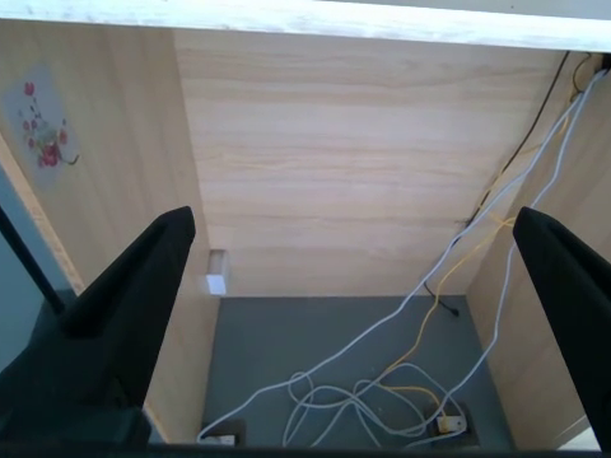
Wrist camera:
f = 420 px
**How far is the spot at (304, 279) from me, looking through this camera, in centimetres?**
114.3 cm

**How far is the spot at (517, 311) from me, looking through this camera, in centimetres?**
96.7 cm

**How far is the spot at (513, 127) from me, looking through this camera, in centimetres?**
84.2 cm

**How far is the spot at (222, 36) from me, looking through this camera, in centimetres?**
71.0 cm

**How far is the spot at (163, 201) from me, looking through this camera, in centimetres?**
65.0 cm

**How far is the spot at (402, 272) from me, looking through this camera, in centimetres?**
115.0 cm

